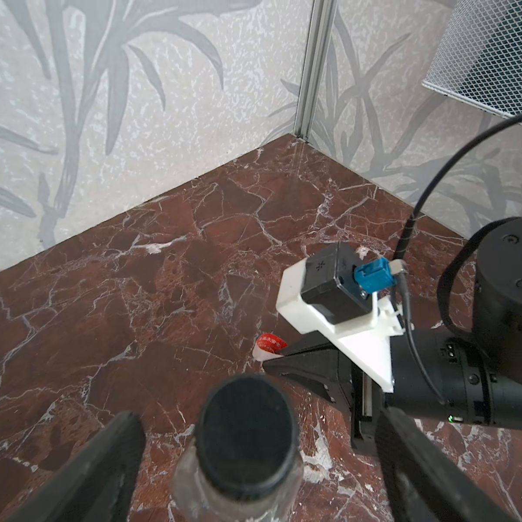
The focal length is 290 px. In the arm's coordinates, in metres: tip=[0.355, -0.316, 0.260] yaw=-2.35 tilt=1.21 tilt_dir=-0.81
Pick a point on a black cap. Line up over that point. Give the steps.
Black cap: pixel (248, 430)
Where the gripper would land: (259, 425)
Offset right in the picture ≈ -0.004 m
Offset up in the picture ≈ -0.006 m
Picture right, in the arm's axes = (cos(yaw), sin(yaw)) = (cos(-2.35), sin(-2.35)) = (-0.703, -0.711)
Picture up, in the arm's axes = (-sin(yaw), cos(yaw)) = (0.711, -0.703)
Move = offset right * picture right + offset up * picture up = -0.004 * (-0.703, -0.711) + (-0.006) * (0.711, -0.703) = (-0.001, 0.007) m
Goal = tip + move = (0.355, -0.316) + (-0.001, 0.007) = (0.354, -0.309) m
Length of the move = sqrt((-0.001)^2 + 0.007^2) = 0.007 m
Lined up before the move (within 0.02 m)? 0.007 < 0.02, so yes
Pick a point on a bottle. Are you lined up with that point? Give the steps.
Bottle: pixel (239, 470)
Where the gripper would land: (259, 425)
Offset right in the picture ≈ -0.007 m
Offset up in the picture ≈ -0.014 m
Picture right, in the arm's axes = (cos(yaw), sin(yaw)) = (cos(-2.35), sin(-2.35)) = (-0.703, -0.711)
Picture up, in the arm's axes = (-sin(yaw), cos(yaw)) = (0.711, -0.703)
Move = offset right * picture right + offset up * picture up = -0.007 * (-0.703, -0.711) + (-0.014) * (0.711, -0.703) = (-0.005, 0.015) m
Goal = tip + move = (0.355, -0.316) + (-0.005, 0.015) = (0.350, -0.301) m
Length of the move = sqrt((-0.005)^2 + 0.015^2) = 0.016 m
Lined up (within 0.02 m)? 0.016 < 0.02, so yes
